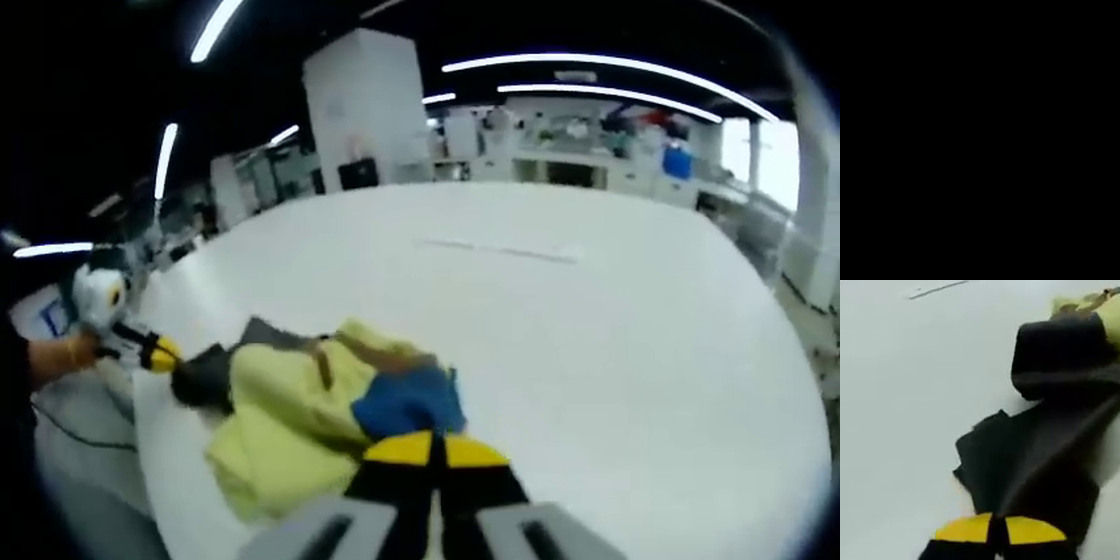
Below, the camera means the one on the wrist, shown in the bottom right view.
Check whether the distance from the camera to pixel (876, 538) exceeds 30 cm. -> No
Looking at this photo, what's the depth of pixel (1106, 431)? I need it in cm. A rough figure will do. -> Around 19 cm.
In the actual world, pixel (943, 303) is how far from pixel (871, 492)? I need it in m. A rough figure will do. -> Estimated: 0.34 m.
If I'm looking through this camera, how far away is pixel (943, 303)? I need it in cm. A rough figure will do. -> I'd say 39 cm.
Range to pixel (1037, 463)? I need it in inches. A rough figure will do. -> Depth: 6 in.
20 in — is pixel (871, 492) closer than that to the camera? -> Yes
